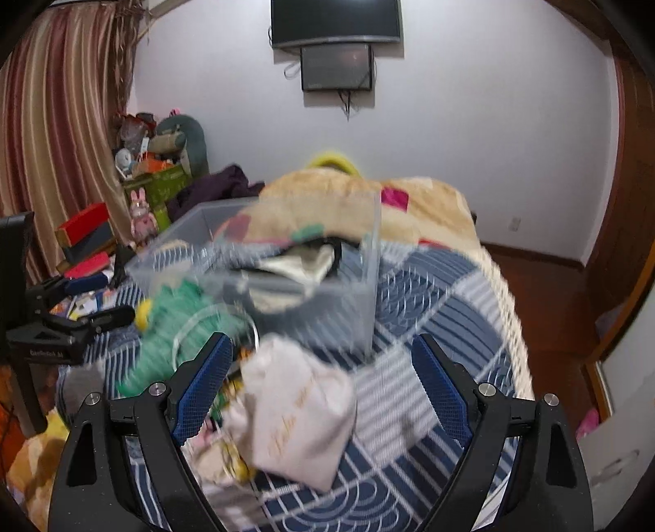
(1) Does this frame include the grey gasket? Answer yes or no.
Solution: no
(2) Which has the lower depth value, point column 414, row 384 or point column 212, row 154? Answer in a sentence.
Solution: Weighing point column 414, row 384 against point column 212, row 154 for camera distance, the nearer is point column 414, row 384.
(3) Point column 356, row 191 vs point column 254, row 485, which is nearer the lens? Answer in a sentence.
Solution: Between point column 356, row 191 and point column 254, row 485, the lens is nearest to point column 254, row 485.
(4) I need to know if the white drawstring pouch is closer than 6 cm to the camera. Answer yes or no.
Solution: no
